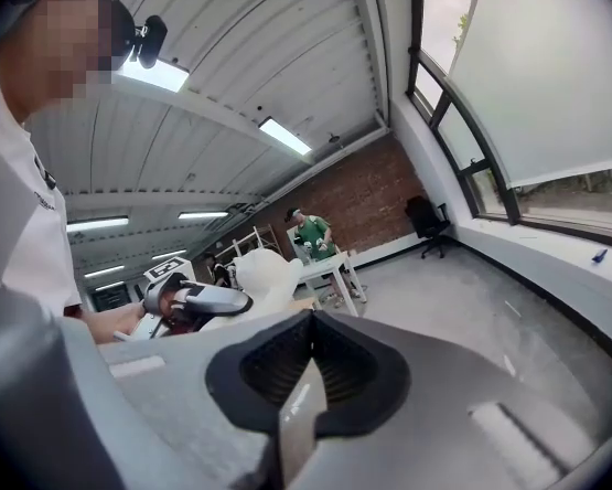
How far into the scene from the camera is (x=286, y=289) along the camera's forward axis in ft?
0.680

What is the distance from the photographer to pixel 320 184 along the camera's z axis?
12.315 ft

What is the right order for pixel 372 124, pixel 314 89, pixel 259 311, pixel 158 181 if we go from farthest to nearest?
1. pixel 372 124
2. pixel 158 181
3. pixel 314 89
4. pixel 259 311

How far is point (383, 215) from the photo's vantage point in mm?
3285

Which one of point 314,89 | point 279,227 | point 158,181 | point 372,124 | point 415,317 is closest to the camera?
point 415,317

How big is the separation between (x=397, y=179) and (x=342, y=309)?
8.827 feet

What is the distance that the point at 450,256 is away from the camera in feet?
6.589

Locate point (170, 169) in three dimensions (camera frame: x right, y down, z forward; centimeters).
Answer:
(-201.5, -106.5, 195.8)

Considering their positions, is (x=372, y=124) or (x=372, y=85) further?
(x=372, y=124)

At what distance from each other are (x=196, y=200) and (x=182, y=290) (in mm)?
3472

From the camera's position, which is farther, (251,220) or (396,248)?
(251,220)

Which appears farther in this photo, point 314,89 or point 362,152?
point 362,152

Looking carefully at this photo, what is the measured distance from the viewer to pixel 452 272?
164.6 centimetres

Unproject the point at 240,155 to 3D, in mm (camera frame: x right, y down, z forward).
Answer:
(-1093, -1470, 2468)

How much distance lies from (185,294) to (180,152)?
100.52 inches

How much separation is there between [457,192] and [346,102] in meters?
2.132

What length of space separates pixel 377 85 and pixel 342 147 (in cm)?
137.0

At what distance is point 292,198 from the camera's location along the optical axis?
414.8cm

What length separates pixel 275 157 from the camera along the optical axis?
2.964 meters

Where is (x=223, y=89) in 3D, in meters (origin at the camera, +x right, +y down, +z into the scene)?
(-0.861, -1.542, 1.205)

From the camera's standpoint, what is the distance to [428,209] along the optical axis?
8.292 ft

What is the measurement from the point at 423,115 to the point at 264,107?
2.228m

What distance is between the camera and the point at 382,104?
6.819 feet
